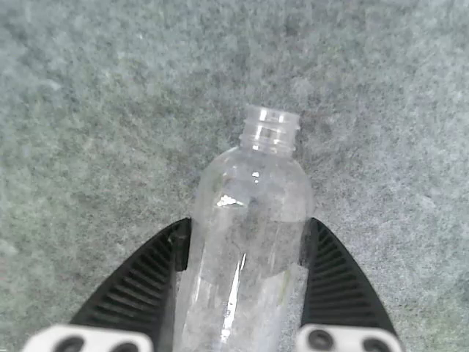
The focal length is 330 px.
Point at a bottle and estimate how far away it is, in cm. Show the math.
Position in the image: (239, 280)
Edges: (192, 224), (300, 244)
Size in the image = sqrt((300 - 192)**2 + (244 - 224)**2) = 110 px
Real size ~ 4.6 cm
Distance from the camera = focal length * real size / size in the image = 330 * 4.6 / 110 = 13.8 cm
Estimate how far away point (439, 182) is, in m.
0.155
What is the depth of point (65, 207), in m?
0.134
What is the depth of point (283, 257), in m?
0.140
